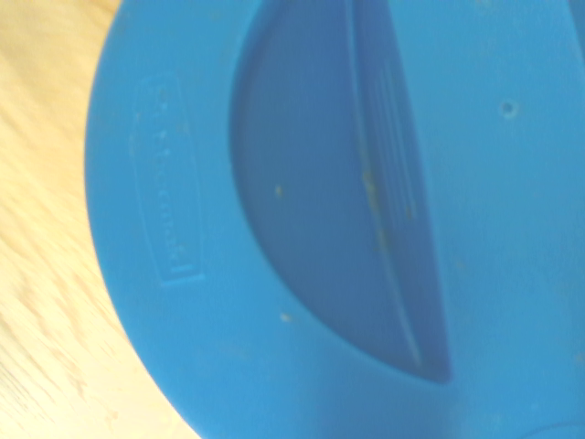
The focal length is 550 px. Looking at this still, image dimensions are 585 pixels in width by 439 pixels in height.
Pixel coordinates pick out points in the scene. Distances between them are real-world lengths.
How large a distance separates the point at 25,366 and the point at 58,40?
0.231 m

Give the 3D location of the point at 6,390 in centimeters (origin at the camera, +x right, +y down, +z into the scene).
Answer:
(-20.9, 12.9, 40.8)

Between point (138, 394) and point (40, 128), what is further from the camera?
point (138, 394)

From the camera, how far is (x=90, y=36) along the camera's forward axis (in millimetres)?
342

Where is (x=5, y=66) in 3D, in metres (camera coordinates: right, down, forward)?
(-0.171, -0.088, 0.332)

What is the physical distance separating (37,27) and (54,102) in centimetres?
4.5

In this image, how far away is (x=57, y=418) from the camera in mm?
429

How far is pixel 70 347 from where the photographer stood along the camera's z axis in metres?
0.408

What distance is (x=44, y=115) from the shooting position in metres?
0.349

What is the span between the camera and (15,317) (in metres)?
0.389

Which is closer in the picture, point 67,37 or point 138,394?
point 67,37

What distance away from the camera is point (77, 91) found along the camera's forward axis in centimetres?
35.0

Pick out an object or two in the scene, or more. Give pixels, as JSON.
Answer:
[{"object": "blue lid", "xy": [366, 219]}]

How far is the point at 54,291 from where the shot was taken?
1.279 feet

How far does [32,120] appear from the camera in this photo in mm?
348

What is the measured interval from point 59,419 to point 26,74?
0.259m

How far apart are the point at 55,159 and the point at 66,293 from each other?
3.79 inches
